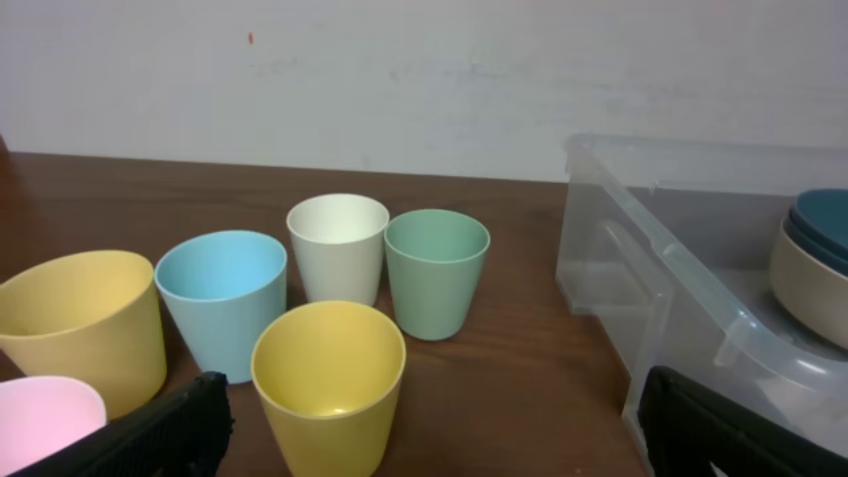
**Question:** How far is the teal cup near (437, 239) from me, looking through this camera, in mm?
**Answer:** 353

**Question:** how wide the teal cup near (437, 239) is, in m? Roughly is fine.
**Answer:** 0.06

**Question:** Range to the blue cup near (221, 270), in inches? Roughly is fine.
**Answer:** 12

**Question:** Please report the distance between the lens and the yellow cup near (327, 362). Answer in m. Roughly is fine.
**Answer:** 0.26

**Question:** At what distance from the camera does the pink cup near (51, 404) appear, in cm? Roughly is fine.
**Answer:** 19

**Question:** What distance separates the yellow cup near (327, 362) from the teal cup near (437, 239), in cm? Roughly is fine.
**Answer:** 14

